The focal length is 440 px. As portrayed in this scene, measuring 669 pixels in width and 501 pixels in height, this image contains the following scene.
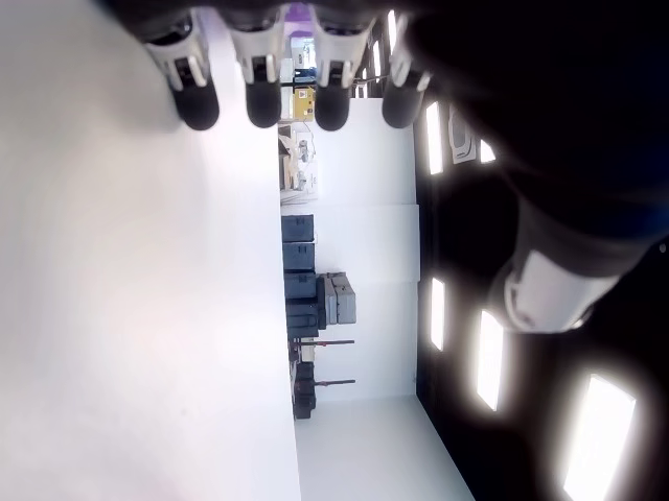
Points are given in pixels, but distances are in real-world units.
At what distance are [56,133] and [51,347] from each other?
3.9 centimetres

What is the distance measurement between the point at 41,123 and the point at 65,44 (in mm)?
17

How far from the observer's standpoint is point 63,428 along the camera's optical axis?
64 millimetres

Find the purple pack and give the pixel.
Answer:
(300,12)

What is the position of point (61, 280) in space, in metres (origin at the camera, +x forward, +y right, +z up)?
(0.069, -0.051, -0.005)

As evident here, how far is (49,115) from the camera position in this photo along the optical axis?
61 millimetres

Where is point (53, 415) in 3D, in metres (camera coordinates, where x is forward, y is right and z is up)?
(0.061, -0.051, -0.030)

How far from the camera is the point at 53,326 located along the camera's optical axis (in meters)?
0.065

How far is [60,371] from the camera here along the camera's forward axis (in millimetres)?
66

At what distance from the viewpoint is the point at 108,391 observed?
0.084 m

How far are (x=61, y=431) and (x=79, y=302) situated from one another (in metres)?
0.027

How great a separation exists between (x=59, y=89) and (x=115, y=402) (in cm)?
7.0

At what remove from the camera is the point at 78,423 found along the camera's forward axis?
0.070 meters

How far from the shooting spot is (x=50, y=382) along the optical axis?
0.062 meters

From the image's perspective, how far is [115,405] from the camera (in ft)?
0.285

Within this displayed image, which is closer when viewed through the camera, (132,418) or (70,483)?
(70,483)

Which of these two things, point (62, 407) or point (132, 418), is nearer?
point (62, 407)
